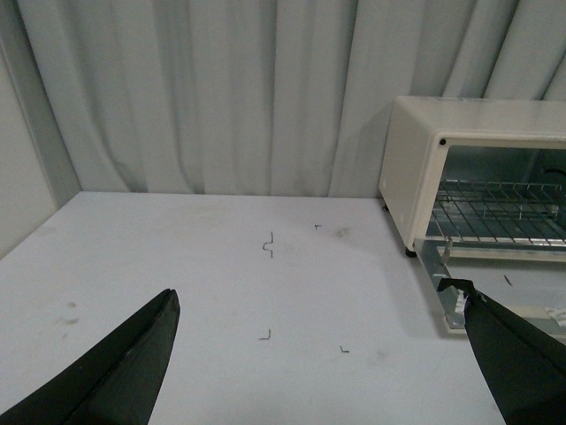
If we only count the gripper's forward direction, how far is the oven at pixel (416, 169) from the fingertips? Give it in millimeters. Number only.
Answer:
374
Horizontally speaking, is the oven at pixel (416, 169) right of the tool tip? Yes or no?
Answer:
Yes
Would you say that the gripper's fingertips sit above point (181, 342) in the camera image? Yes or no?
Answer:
Yes
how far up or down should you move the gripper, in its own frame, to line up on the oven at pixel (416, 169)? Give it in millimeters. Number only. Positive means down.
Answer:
115
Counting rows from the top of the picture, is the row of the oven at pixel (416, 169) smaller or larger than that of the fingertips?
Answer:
Smaller
